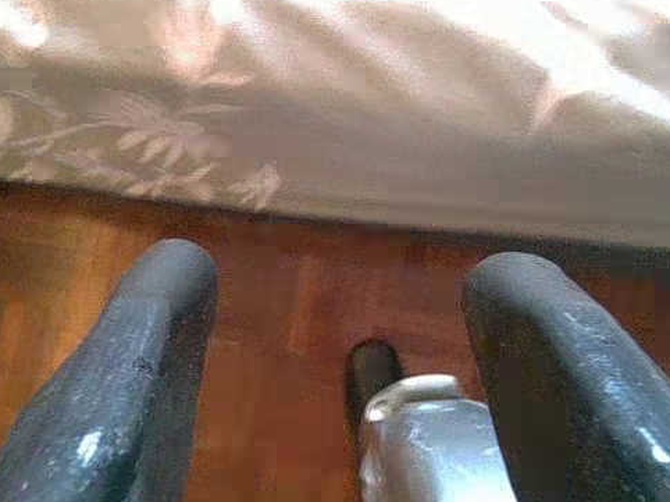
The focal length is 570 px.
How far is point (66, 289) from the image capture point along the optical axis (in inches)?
27.96

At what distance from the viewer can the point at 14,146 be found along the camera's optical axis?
0.369m

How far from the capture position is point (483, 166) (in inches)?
12.28

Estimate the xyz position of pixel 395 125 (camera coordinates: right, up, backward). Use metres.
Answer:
(0.033, 0.067, -0.305)

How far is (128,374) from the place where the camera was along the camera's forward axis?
6.1 centimetres

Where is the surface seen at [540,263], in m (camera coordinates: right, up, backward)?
(0.035, -0.002, -0.096)

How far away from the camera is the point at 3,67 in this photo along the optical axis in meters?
0.314

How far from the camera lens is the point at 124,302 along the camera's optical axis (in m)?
0.075

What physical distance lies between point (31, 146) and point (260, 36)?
0.187 meters

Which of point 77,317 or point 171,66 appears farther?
point 77,317

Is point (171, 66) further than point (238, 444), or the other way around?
point (238, 444)

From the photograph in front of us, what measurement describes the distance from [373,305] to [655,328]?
1.159 ft

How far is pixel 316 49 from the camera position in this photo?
0.291 metres

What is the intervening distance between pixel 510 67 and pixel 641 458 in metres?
0.258

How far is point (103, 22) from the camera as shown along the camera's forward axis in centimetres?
29.8

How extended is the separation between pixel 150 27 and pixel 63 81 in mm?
65

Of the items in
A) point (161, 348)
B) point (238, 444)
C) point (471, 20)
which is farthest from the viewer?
point (238, 444)

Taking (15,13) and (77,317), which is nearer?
(15,13)

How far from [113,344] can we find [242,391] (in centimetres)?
66.9

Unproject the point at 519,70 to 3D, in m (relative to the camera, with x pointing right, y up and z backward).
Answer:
(0.092, 0.090, -0.284)

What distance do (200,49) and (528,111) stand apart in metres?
0.175

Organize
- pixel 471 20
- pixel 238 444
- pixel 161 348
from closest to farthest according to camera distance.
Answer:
pixel 161 348 < pixel 471 20 < pixel 238 444

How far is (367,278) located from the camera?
2.287 ft
